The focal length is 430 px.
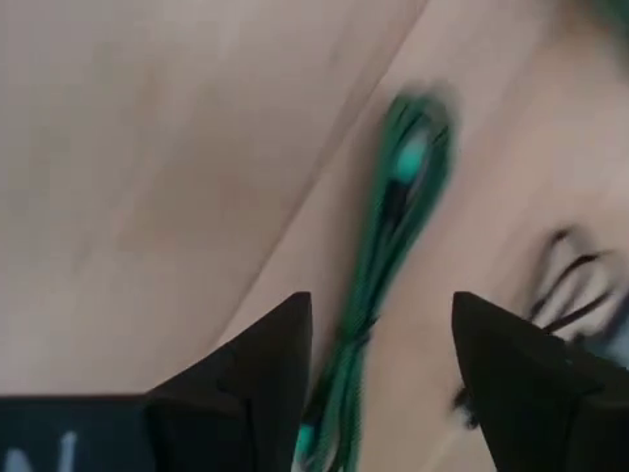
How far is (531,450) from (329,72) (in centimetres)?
11.6

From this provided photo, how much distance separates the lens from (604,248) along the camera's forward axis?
21.1cm

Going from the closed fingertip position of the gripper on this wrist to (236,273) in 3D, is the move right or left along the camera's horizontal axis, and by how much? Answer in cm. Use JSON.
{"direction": "left", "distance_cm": 4.5}

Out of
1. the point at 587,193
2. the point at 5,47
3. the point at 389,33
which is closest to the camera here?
the point at 5,47

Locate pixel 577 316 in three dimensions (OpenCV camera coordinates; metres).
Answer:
(0.144, 0.044, 0.221)

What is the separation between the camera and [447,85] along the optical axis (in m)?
0.151

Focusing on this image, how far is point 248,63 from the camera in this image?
12.7 centimetres

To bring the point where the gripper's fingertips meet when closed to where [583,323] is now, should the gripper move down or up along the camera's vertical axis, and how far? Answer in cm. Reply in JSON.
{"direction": "down", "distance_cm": 2.9}

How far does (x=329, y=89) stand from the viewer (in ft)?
0.451

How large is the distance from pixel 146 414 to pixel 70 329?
4.61 inches

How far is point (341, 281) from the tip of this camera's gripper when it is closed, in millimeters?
55

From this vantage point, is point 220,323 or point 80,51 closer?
point 80,51

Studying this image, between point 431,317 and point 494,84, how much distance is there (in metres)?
0.100

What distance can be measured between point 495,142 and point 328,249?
0.081 meters

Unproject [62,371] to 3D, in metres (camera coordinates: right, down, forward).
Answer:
(-0.079, 0.043, 0.139)

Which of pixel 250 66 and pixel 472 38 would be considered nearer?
pixel 250 66

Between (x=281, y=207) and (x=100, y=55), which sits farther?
(x=281, y=207)

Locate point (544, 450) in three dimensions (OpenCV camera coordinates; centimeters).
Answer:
(3.7, 3.4, 6.4)

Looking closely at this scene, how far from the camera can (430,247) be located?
0.563 ft

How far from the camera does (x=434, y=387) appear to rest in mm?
200

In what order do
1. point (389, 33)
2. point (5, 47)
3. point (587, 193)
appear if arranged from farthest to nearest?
point (587, 193) > point (389, 33) > point (5, 47)

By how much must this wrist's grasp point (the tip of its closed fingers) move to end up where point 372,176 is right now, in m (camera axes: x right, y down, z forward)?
(0.003, -0.042, 0.044)

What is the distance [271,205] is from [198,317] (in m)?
0.046

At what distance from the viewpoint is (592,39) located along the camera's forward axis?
16.6cm

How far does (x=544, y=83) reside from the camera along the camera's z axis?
164 mm

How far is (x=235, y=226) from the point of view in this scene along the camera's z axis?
14.2 centimetres

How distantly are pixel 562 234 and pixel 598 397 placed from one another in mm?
165
